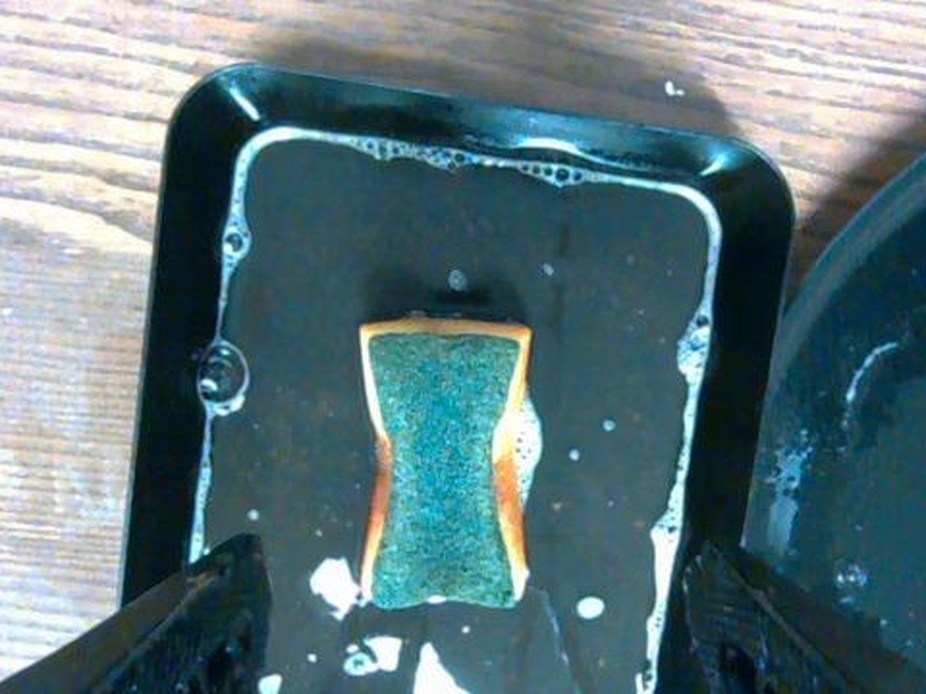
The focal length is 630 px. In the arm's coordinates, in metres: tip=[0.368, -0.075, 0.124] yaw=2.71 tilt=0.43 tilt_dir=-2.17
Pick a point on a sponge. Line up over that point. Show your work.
Sponge: at (444, 367)
Going straight down, the gripper lands at: (452, 448)
Gap right in the image ~ -0.003 m
Gap up in the image ~ 0.025 m
Image right, in the arm's axes = (cos(yaw), sin(yaw)) = (cos(2.71), sin(2.71)) = (-0.908, 0.418)
Image up, in the arm's axes = (-sin(yaw), cos(yaw)) = (-0.418, -0.908)
Move = gap right * image right + gap up * image up = -0.003 * (-0.908, 0.418) + 0.025 * (-0.418, -0.908) = (-0.008, -0.024) m
Goal = tip + move = (0.368, -0.075) + (-0.008, -0.024) = (0.360, -0.099) m
Distance to move = sqrt((-0.008)**2 + (-0.024)**2) = 0.025 m
Lined up before the move (within 0.02 m)? 0.025 >= 0.02, so no
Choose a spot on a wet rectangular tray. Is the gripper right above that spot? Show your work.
Wet rectangular tray: at (371, 203)
Going straight down, the gripper lands at: (452, 448)
Gap right in the image ~ -0.028 m
Gap up in the image ~ 0.080 m
Image right, in the arm's axes = (cos(yaw), sin(yaw)) = (cos(2.71), sin(2.71)) = (-0.908, 0.418)
Image up, in the arm's axes = (-sin(yaw), cos(yaw)) = (-0.418, -0.908)
Move = gap right * image right + gap up * image up = -0.028 * (-0.908, 0.418) + 0.080 * (-0.418, -0.908) = (-0.008, -0.084) m
Goal = tip + move = (0.368, -0.075) + (-0.008, -0.084) = (0.360, -0.159) m
Distance to move = sqrt((-0.008)**2 + (-0.084)**2) = 0.084 m
Lined up (within 0.02 m)? 0.084 >= 0.02, so no
